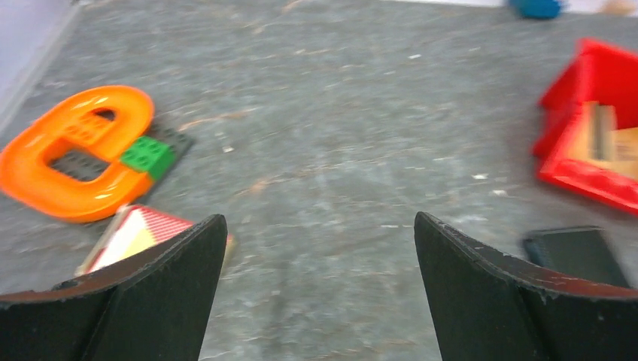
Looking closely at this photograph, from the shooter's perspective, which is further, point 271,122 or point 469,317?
point 271,122

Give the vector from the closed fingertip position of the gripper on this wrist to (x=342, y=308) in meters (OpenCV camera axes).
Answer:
(0.017, 0.083, 0.110)

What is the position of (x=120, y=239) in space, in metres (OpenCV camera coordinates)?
(-0.162, 0.046, 0.255)

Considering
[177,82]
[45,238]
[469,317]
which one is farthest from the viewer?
[177,82]

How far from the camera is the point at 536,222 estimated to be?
31.5 cm

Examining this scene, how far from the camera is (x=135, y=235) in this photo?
0.848 ft

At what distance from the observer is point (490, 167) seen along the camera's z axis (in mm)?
349

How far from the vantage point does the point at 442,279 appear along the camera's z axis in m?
0.11

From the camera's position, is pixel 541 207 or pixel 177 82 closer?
pixel 541 207

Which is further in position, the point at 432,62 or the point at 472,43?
the point at 472,43

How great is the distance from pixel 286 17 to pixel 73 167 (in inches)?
13.38

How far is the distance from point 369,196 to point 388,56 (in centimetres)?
22.7

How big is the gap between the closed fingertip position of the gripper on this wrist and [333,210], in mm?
158

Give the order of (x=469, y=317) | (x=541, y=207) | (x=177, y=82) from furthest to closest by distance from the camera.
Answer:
1. (x=177, y=82)
2. (x=541, y=207)
3. (x=469, y=317)

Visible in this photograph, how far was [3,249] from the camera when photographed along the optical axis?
0.873ft

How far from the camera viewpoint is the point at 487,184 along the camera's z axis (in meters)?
0.34

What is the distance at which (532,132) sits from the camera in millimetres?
383

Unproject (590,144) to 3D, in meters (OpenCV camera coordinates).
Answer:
(0.290, -0.041, 0.350)

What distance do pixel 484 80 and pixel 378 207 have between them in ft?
0.83

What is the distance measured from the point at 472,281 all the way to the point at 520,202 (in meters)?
0.28

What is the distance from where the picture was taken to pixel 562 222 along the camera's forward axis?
0.32 meters

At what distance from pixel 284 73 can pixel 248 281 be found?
261mm

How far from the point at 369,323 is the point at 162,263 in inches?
8.03

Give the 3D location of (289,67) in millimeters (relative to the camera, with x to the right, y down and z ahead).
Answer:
(-45, -146, 415)

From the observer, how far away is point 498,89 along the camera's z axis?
1.384ft

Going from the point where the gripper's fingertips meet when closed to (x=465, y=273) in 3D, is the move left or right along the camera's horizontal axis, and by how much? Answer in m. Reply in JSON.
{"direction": "right", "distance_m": 0.044}

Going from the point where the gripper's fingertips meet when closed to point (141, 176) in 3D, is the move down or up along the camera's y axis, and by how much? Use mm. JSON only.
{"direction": "up", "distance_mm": 23}
